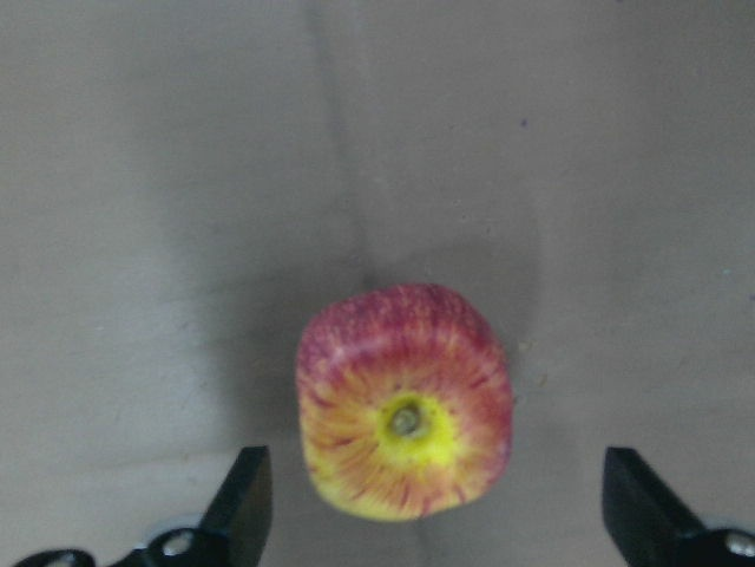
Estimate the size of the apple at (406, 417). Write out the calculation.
True size ≈ 7.2 cm
Edge pixels: (385, 289), (423, 515)
Size in the image = √((423 - 385)² + (515 - 289)²) = 229 px
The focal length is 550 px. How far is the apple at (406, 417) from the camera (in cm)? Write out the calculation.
Depth = focal length · true size / size in the image = 550 · 7.2 / 229 = 17.3 cm
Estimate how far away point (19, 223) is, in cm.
23.3
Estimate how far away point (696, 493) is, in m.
0.233
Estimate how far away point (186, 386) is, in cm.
23.9
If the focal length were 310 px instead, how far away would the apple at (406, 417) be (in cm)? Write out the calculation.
Depth = focal length · true size / size in the image = 310 · 7.2 / 229 = 9.7 cm
